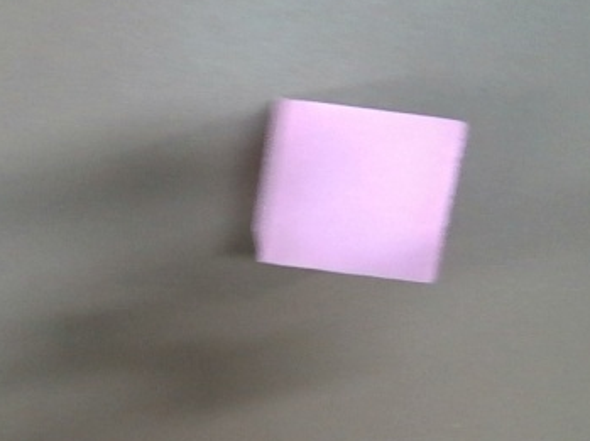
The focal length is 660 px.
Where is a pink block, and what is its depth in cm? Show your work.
Pixel: (357, 186)
Opposite edges: (263, 178), (452, 203)
Size in the image = √((452 − 263)² + (203 − 178)²) = 191 px
Physical size ≈ 7.0 cm
Depth = focal length × physical size / size in the image = 660 × 7.0 / 191 = 24.2 cm
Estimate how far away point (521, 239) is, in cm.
29.5
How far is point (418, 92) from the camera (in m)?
0.282
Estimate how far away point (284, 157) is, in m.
0.237
